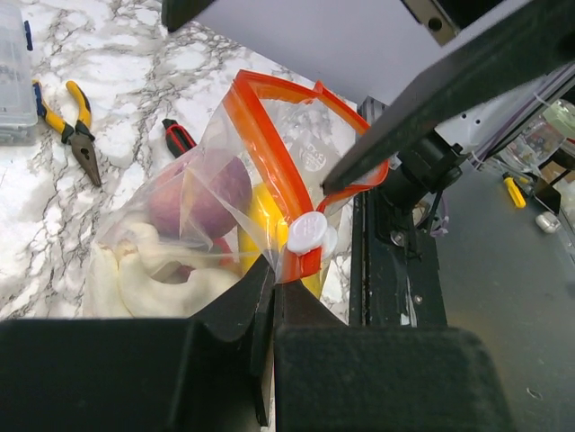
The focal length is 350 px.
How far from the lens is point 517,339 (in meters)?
0.511

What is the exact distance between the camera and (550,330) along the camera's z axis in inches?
21.89

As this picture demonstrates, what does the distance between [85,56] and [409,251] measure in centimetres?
54.7

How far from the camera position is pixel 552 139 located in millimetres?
889

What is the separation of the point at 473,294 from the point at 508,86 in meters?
0.508

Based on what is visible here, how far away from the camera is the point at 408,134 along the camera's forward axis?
0.359 feet

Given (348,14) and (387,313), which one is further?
(348,14)

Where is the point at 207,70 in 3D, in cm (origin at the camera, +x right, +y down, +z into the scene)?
(-14.2, -25.5, 59.8)

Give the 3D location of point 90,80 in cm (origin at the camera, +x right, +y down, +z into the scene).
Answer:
(-26.9, -18.8, 46.8)

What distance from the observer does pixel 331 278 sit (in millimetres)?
441

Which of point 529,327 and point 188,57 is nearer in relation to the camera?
point 529,327

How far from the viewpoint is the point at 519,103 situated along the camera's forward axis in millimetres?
730

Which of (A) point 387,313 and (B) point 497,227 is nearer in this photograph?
(A) point 387,313

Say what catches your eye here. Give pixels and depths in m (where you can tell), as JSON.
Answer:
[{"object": "pliers", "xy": [76, 135], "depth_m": 0.392}, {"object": "zip-top bag", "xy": [193, 153]}]

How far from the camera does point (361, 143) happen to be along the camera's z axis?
0.412 ft

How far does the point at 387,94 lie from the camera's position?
778 mm

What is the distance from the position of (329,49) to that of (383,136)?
690 mm

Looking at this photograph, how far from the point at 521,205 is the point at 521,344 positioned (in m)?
0.381
